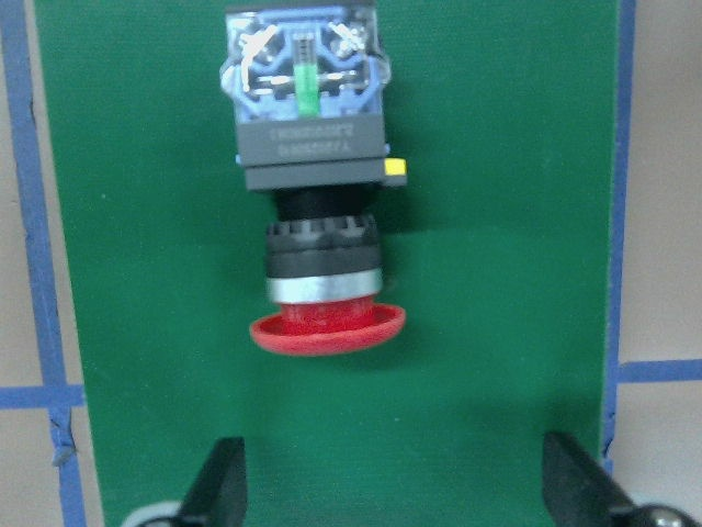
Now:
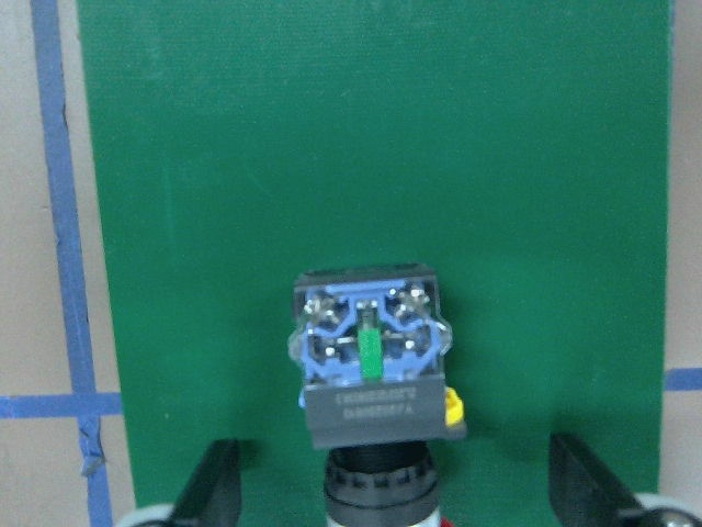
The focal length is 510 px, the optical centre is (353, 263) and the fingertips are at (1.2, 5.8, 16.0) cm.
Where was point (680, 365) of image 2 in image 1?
[634, 358]
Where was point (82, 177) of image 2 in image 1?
[50, 171]
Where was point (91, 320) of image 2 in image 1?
[60, 311]
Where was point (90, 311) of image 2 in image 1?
[59, 302]
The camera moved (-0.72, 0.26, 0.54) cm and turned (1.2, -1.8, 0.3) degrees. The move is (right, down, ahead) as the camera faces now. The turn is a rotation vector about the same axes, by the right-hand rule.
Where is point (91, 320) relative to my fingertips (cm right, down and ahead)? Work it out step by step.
Same point in image 1: (60, 311)
Lens distortion: small
Without the rotation = (60, 311) rotated by (-1.2, 1.8, -0.3) degrees = (81, 322)
Shift in x = 81 − 91 = -10 px
Pixels from centre = 81 − 353 = -272 px
Depth = (focal length × move right − pixels from centre × move ahead) ÷ shift = (510 × (-0.72) − (-272) × 0.54) ÷ (-10) = (-367.2 − (-146.88)) ÷ (-10) = -220.32 ÷ (-10) = 22.0 cm
Right of the camera = (x − centre x) × depth ÷ focal length = (91 − 353) × 22.0 ÷ 510 = -11.3 cm
Down from the camera = (y − centre y) × depth ÷ focal length = (320 − 263) × 22.0 ÷ 510 = 2.5 cm
From the fingertips = (right, down, depth) − fingertips = (-11.3, 2.5, 22.0) − (1.2, 5.8, 16.0) = (-12.5, -3.3, 6.0) cm
Between the fingers? no
